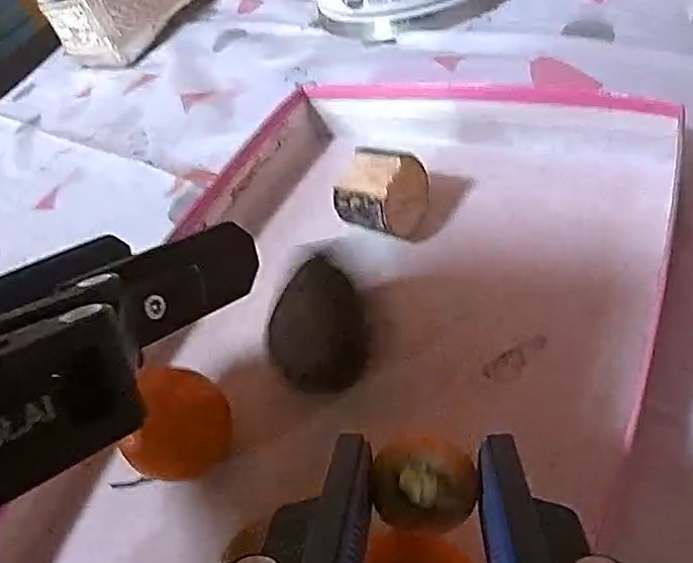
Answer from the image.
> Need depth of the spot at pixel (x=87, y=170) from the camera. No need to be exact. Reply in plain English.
About 16 inches.
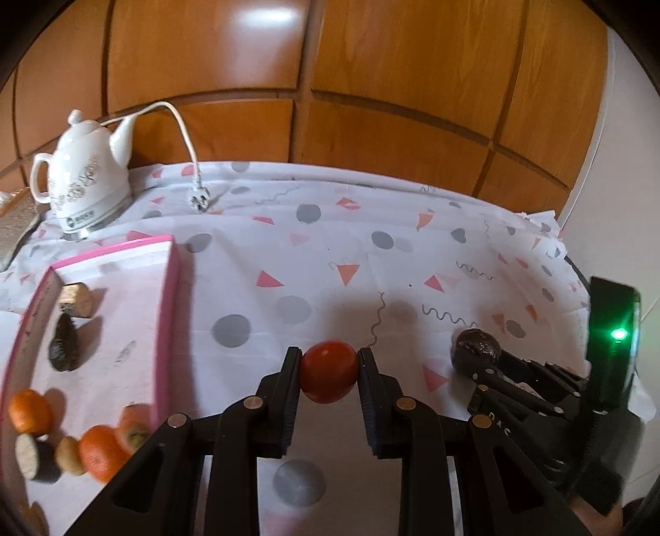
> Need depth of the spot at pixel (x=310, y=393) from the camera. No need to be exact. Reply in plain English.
About 4 inches.
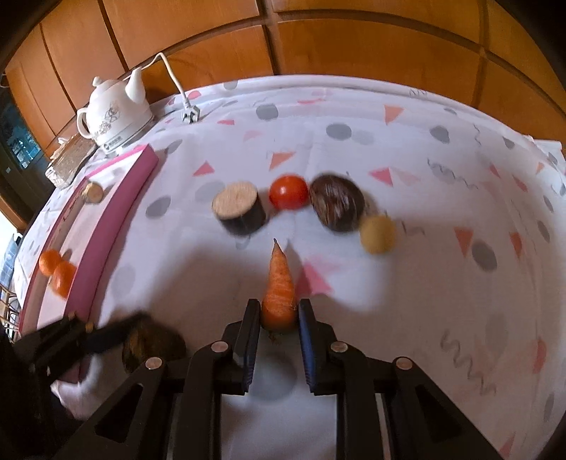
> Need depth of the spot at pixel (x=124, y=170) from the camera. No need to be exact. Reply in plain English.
About 10 inches.
